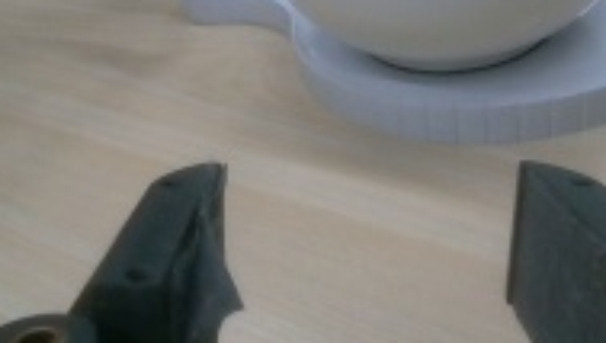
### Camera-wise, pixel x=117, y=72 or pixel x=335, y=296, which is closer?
pixel x=335, y=296

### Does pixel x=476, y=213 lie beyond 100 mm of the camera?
yes

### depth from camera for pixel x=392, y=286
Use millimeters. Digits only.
193

